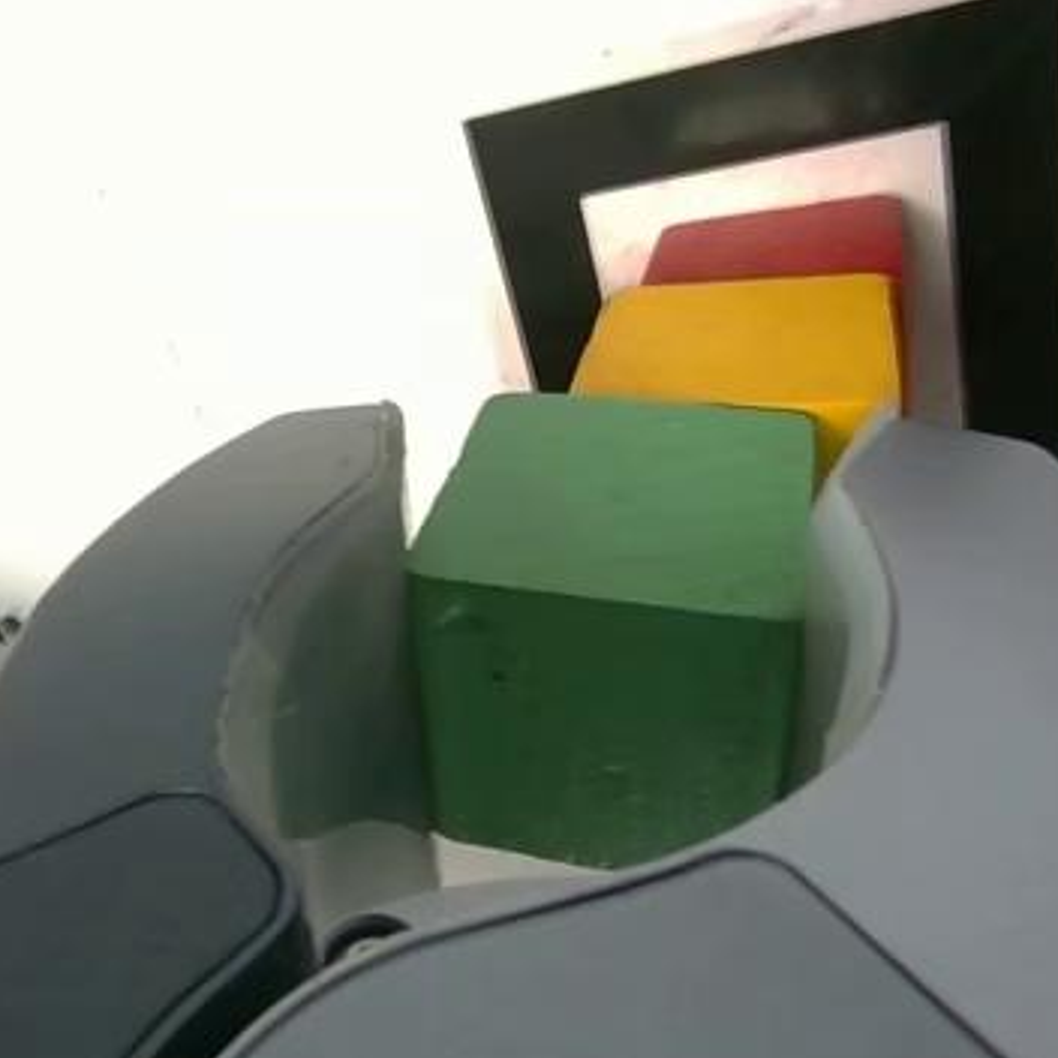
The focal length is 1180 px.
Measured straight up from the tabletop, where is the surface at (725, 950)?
17.2 cm
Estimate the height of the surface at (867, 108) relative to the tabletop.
0.0 cm
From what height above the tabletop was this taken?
21.1 cm
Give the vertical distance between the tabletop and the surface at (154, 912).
17.4 cm
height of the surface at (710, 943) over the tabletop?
17.2 cm
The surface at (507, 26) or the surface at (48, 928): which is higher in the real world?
the surface at (48, 928)
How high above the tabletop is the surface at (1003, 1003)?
17.2 cm
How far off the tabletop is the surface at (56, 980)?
17.9 cm
